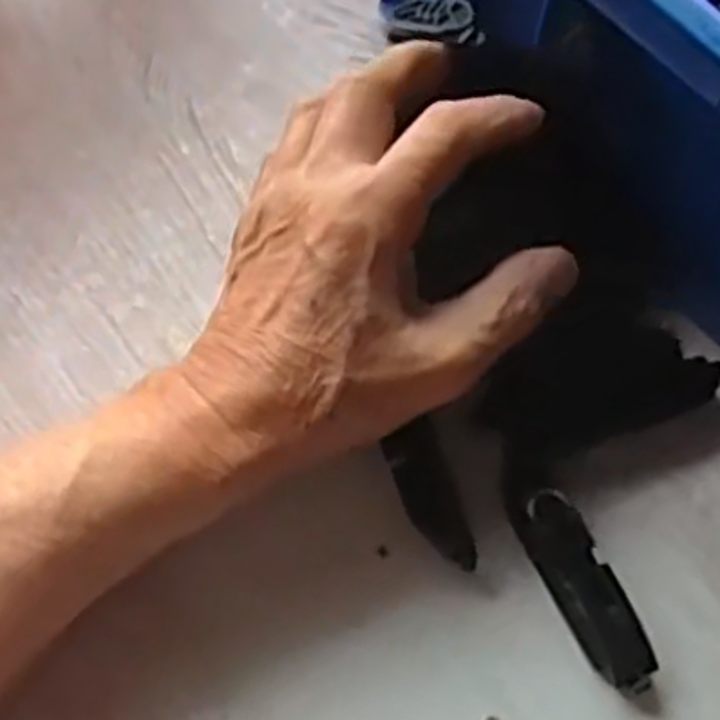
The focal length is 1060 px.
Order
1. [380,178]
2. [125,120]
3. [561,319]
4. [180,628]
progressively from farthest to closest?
[125,120], [561,319], [180,628], [380,178]

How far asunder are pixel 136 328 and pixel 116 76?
0.408 ft

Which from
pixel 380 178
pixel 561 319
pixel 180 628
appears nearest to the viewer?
pixel 380 178

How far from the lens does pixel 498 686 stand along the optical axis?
36.5 centimetres

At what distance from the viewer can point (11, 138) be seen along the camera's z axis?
444 mm

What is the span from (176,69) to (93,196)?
74 millimetres

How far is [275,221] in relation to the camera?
352mm

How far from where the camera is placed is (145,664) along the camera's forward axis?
0.362 metres

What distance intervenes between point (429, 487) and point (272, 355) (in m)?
0.083

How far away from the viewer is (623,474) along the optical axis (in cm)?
39.7

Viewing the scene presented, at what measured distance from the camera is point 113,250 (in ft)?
1.388

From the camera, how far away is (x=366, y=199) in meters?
0.333

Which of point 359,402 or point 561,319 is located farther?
point 561,319

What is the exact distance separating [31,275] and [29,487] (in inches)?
4.89

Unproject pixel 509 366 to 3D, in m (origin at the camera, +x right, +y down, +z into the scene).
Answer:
(0.053, 0.002, 0.397)

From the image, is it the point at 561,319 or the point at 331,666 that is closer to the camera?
the point at 331,666

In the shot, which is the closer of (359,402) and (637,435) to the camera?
(359,402)

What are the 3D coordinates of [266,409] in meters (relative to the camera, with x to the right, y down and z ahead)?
(-0.030, 0.015, 0.336)

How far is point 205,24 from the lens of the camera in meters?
0.475

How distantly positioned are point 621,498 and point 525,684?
0.074m

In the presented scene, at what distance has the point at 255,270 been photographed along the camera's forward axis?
1.165 ft

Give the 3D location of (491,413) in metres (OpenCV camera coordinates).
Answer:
(0.046, 0.019, 0.394)

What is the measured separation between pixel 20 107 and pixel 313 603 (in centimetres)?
24.8
